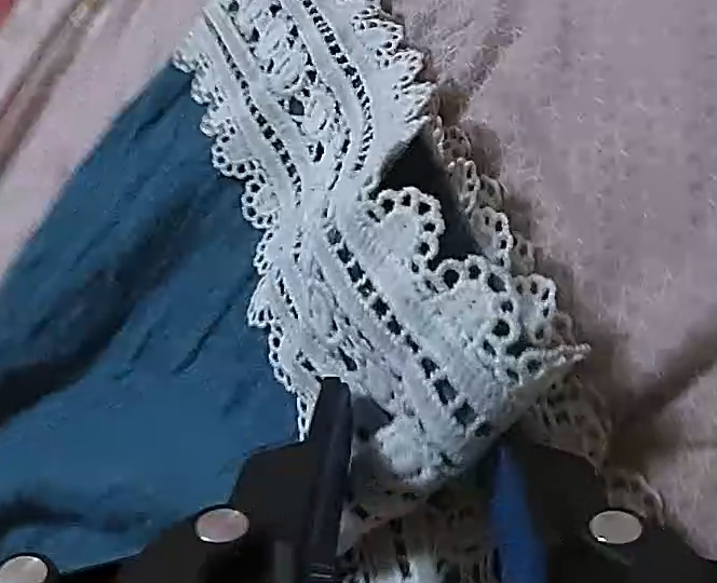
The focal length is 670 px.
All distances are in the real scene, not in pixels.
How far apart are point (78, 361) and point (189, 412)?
0.074 metres

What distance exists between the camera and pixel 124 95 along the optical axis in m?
0.316

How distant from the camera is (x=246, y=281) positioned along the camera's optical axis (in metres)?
0.191

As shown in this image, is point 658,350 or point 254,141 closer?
point 658,350

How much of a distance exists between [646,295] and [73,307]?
0.204 meters

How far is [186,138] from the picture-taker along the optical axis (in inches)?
8.71

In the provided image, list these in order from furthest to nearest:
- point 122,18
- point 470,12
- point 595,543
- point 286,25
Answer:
point 122,18 > point 286,25 > point 470,12 > point 595,543

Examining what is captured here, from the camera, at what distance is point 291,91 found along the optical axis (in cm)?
18.8

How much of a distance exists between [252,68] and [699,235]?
14.6 centimetres

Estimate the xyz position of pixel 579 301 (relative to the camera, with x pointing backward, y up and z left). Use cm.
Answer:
(-12.4, -0.2, -4.3)

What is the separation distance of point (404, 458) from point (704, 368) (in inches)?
2.23

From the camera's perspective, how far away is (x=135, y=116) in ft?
0.824

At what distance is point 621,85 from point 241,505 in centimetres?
10.9

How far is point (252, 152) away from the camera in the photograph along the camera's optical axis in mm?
195

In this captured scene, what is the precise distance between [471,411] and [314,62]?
4.60 inches

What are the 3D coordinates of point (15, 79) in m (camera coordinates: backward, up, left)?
(-0.453, 0.160, 0.274)

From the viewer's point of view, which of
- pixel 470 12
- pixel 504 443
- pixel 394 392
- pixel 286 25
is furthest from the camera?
pixel 286 25

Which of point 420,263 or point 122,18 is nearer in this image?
point 420,263

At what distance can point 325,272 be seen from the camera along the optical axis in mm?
150

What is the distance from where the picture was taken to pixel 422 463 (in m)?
0.117

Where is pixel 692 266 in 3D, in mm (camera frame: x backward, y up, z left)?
(-109, 4, -60)

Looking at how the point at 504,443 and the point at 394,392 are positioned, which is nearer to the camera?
the point at 504,443

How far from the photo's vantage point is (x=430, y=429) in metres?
0.117
